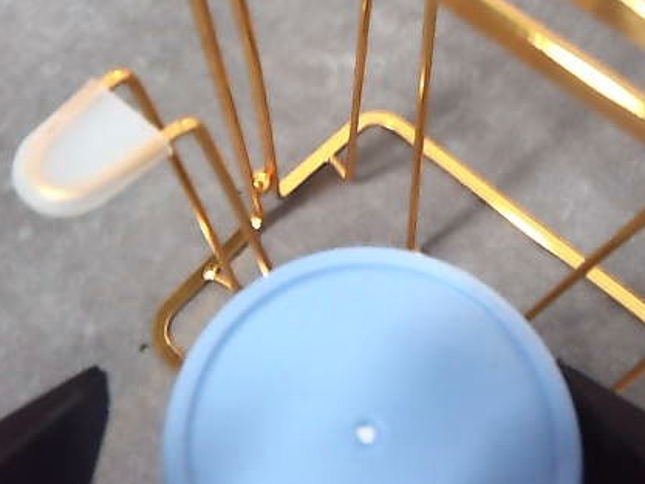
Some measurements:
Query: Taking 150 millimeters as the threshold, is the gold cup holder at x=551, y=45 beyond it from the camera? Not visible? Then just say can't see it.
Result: nope
